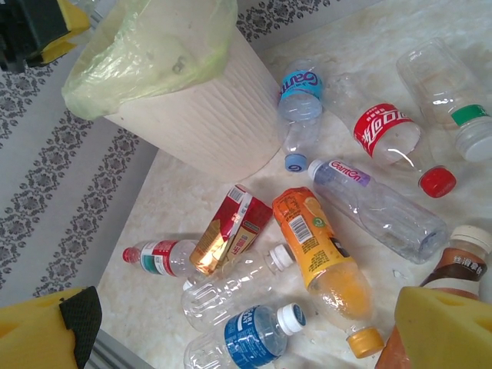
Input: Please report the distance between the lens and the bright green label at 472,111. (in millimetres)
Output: Approximately 307 millimetres.
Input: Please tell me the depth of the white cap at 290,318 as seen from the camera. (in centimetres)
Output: The camera is 33.4 centimetres from the white cap at 290,318.
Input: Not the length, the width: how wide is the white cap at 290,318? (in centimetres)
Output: 3.0 centimetres or so.
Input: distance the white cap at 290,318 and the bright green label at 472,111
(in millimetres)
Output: Approximately 290 millimetres.
